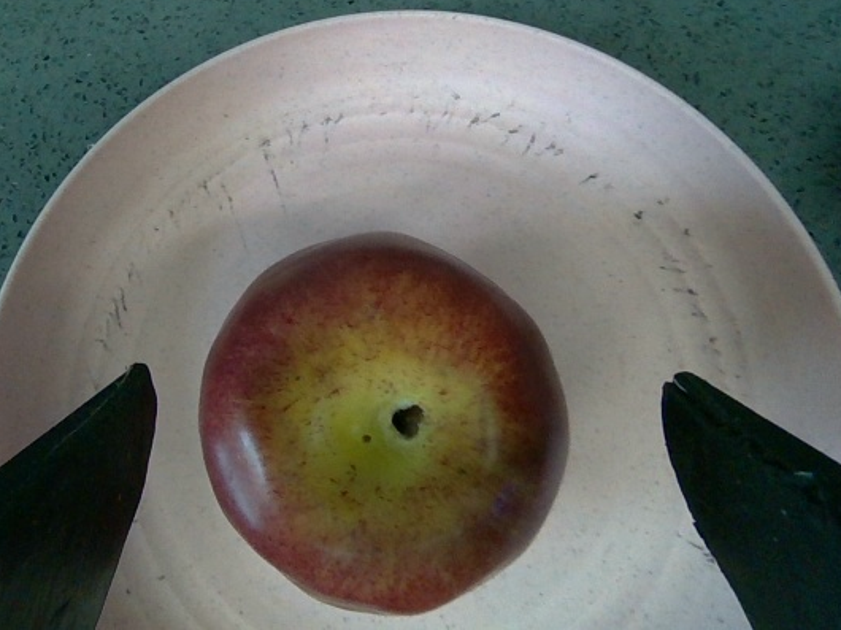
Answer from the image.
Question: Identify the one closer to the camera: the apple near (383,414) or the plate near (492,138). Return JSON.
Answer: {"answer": "apple"}

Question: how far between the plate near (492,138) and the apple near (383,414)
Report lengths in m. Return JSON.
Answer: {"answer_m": 0.121}

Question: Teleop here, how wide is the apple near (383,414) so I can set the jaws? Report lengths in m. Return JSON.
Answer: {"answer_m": 0.070}

